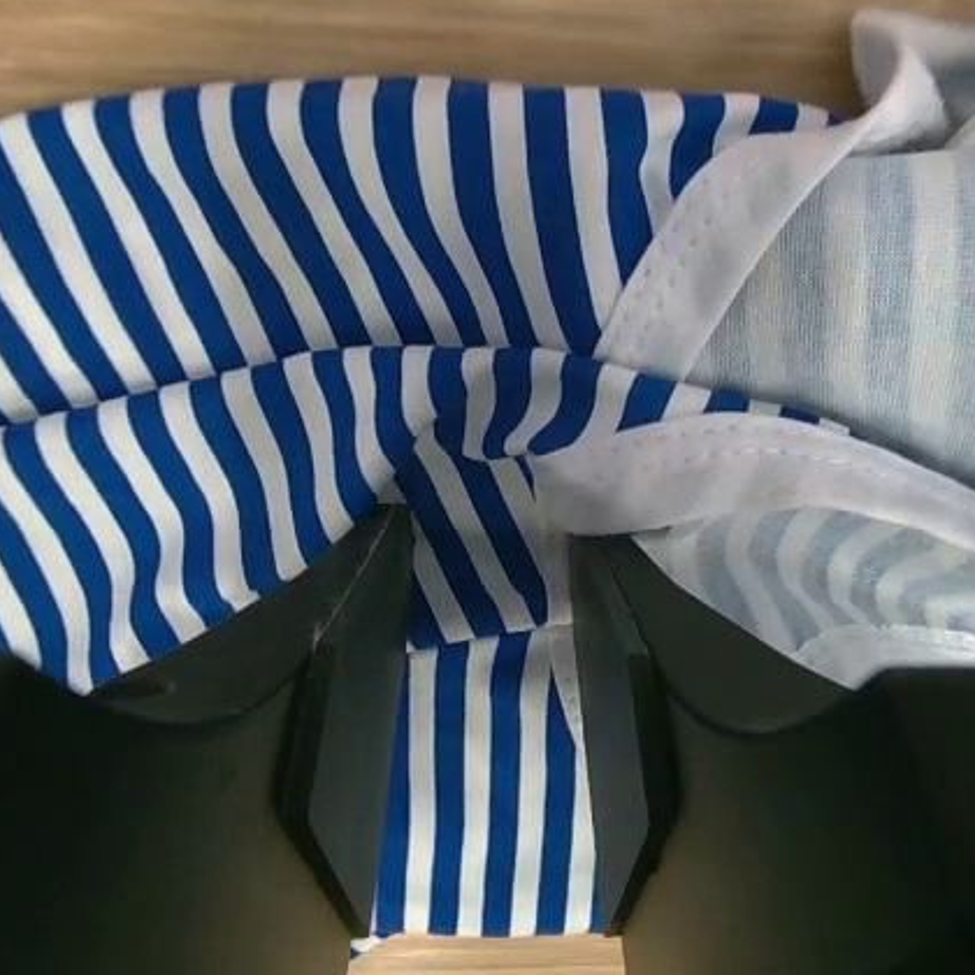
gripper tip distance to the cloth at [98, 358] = 6.5 centimetres
